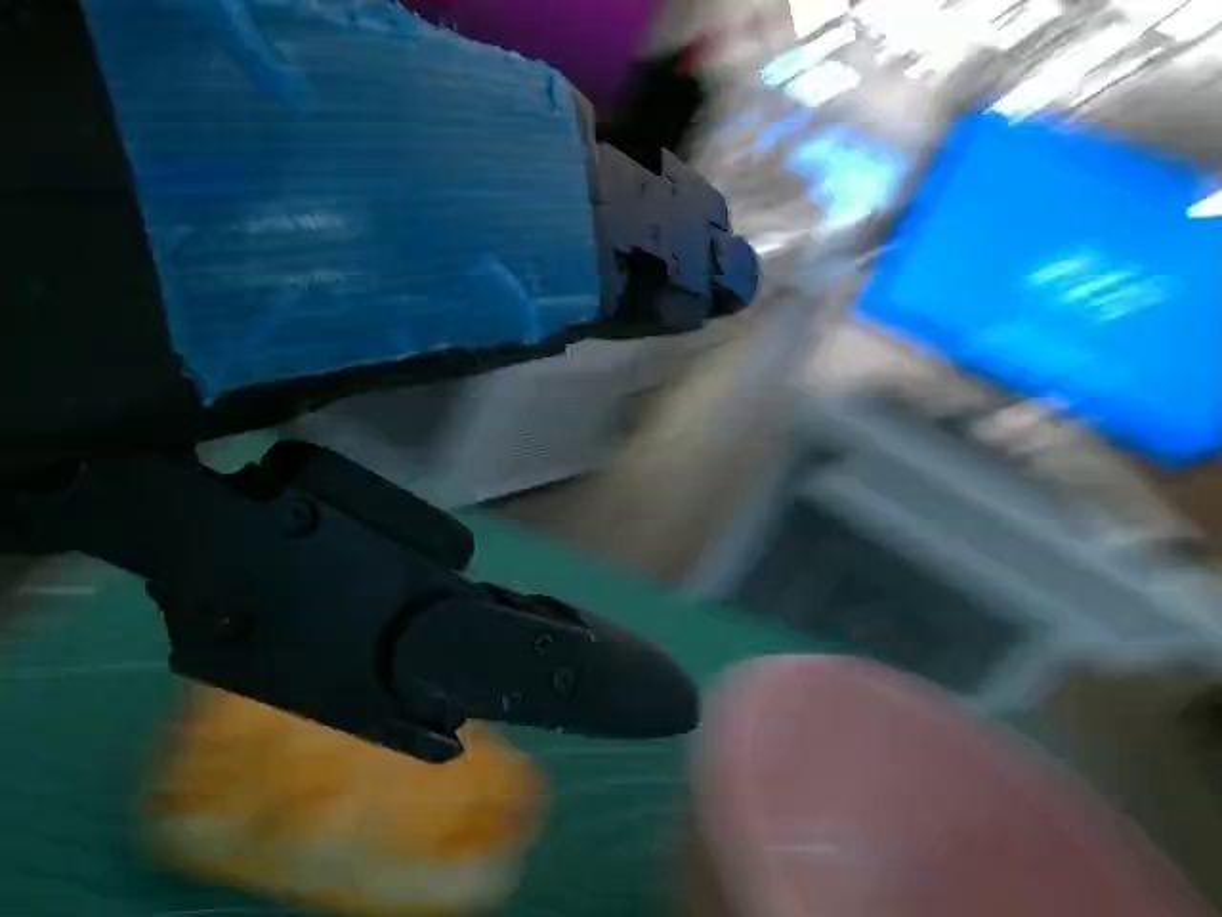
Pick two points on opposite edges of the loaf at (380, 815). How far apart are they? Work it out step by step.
Physical span ≈ 13.0 cm
Edge pixels: (145, 785), (533, 836)
Span in pixels = √((533 − 145)² + (836 − 785)²) = 391 px
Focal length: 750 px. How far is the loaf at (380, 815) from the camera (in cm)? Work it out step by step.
Distance = focal length × physical span / span in pixels = 750 × 13.0 / 391 = 24.9 cm
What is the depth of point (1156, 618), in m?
1.061
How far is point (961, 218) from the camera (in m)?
1.157
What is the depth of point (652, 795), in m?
0.320
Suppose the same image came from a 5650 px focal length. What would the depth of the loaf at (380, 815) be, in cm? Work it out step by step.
Distance = focal length × physical span / span in pixels = 5650 × 13.0 / 391 = 187.9 cm
